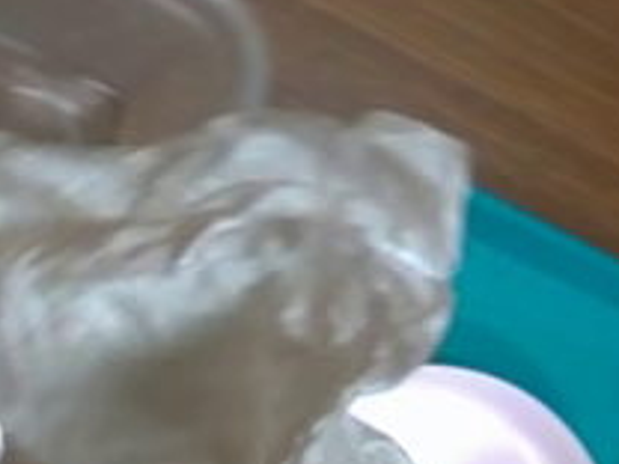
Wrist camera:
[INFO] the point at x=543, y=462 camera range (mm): 361
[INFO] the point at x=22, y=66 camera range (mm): 306
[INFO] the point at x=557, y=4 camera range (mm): 378
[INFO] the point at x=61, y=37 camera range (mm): 308
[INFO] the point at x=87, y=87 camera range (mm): 313
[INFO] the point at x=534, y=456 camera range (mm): 361
